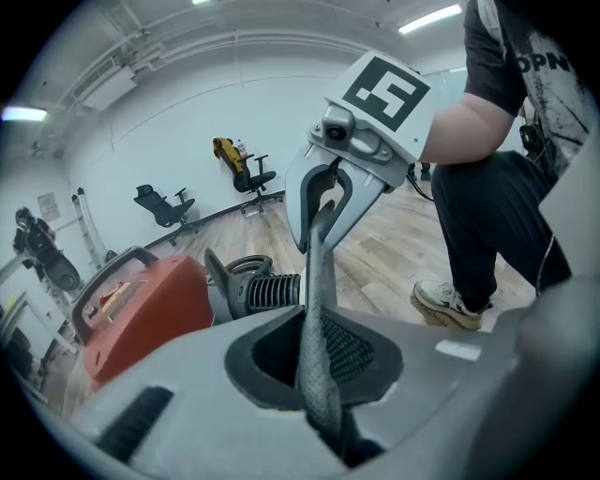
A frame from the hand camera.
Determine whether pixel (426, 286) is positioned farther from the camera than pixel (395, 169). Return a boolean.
True
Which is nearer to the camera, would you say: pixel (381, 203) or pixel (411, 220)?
pixel (411, 220)
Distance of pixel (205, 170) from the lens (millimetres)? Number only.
1996
